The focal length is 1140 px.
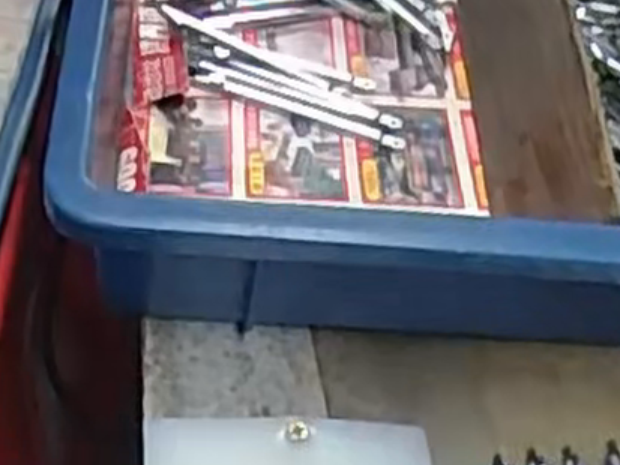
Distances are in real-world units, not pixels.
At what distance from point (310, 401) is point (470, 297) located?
66 millimetres

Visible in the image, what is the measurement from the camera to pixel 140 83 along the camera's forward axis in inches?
18.28

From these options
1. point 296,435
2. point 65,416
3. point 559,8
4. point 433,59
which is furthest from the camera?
point 65,416

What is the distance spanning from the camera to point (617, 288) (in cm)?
37.2

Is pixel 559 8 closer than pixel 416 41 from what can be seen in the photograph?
Yes

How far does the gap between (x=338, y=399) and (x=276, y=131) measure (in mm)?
117

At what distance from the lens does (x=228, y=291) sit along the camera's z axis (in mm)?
383

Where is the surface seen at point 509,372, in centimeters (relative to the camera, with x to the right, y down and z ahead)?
(6.9, 4.8, 41.8)

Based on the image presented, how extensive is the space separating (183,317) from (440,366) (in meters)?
0.09

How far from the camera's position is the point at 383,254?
356 millimetres

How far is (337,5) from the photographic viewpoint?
0.51 m

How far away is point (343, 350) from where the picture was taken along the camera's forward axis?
0.41m

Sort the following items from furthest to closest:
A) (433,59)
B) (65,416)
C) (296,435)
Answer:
(65,416) > (433,59) > (296,435)

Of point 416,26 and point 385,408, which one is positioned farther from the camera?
point 416,26

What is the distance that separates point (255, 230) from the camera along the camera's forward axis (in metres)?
0.35

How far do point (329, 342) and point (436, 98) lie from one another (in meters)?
0.13

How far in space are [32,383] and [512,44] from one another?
0.36m

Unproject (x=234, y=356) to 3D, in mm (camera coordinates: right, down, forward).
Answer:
(-27, 43, 407)

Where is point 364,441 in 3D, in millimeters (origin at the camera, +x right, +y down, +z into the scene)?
(17, 68, 386)

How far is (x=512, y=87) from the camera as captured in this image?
1.494 feet

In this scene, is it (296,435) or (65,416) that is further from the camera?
(65,416)

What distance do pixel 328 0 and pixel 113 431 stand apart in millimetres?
338

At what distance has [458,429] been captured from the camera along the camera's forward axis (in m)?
0.40
